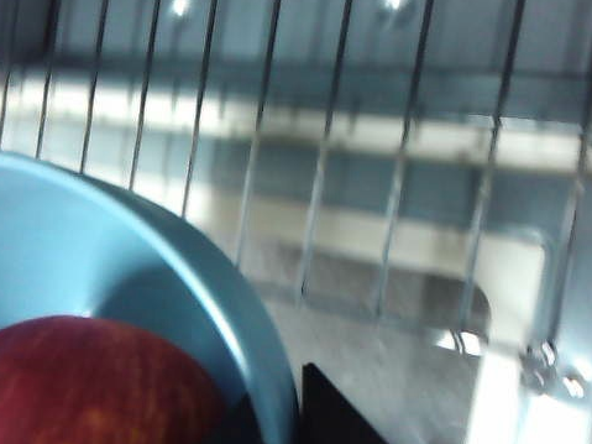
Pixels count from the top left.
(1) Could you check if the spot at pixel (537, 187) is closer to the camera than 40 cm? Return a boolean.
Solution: True
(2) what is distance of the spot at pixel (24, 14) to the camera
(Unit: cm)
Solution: Approx. 28.7 cm
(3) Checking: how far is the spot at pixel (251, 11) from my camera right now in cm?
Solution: Approx. 25.7 cm
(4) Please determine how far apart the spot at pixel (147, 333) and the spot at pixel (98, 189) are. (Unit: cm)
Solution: Approx. 3.7 cm
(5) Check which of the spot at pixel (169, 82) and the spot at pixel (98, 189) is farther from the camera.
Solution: The spot at pixel (169, 82)
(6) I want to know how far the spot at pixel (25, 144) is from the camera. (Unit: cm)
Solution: Approx. 30.3 cm
